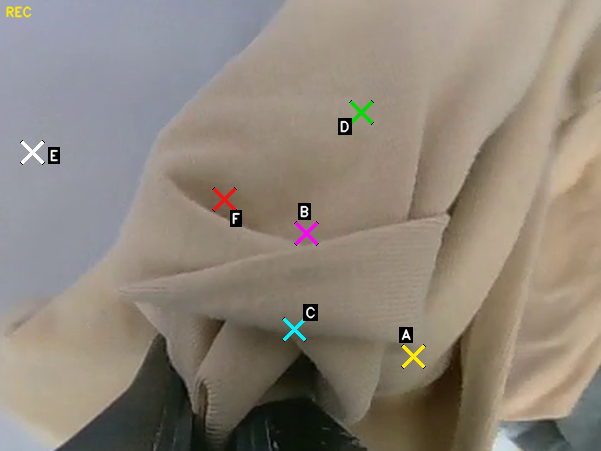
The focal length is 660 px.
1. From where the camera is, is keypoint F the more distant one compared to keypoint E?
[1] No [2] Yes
[1] No
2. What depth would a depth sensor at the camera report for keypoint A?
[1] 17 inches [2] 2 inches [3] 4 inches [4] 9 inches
[3] 4 inches
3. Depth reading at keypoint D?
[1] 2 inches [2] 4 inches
[2] 4 inches
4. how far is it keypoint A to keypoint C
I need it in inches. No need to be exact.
1 inch
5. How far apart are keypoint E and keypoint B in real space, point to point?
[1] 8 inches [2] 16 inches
[1] 8 inches
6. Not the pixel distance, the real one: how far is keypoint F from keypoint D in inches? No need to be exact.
1 inch
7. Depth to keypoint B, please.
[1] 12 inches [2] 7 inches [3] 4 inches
[3] 4 inches
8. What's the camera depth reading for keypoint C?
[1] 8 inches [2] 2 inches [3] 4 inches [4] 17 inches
[3] 4 inches
